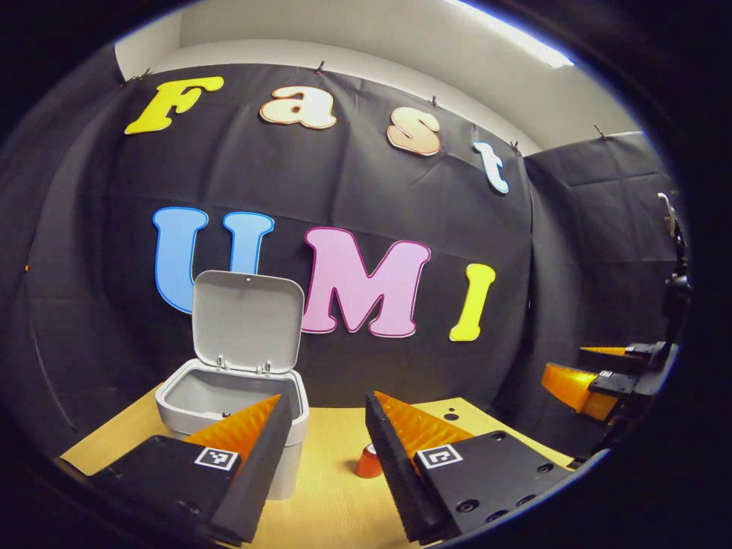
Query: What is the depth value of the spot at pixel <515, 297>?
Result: 85.0 centimetres
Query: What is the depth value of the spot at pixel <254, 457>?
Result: 6.6 centimetres
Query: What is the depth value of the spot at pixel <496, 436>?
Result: 7.1 centimetres
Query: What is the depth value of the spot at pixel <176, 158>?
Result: 43.9 centimetres
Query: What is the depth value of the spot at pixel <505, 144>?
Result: 81.8 centimetres
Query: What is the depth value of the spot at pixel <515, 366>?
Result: 88.3 centimetres
